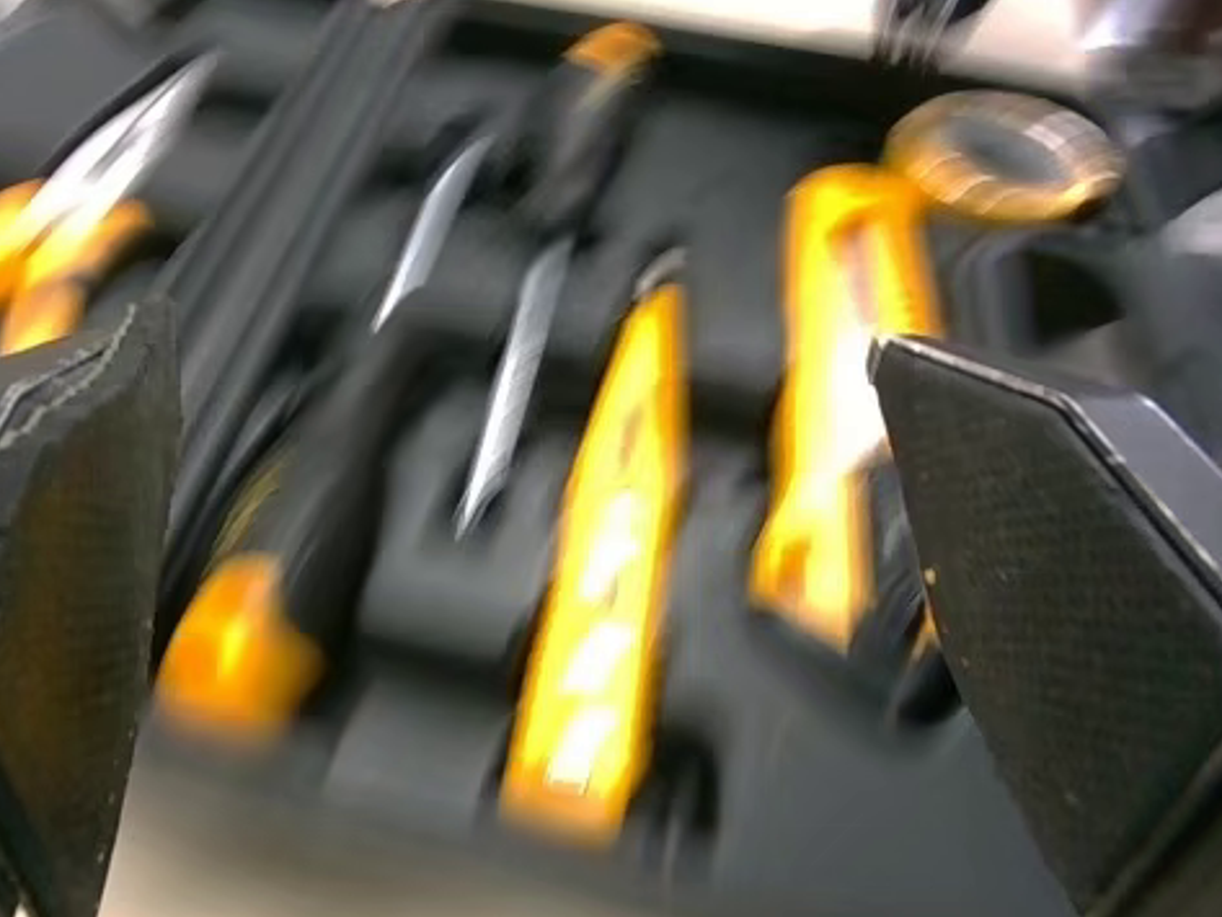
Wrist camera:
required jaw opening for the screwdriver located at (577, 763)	0.8 inches
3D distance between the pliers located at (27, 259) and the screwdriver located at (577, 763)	6.1 inches
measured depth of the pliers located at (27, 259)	8.5 inches
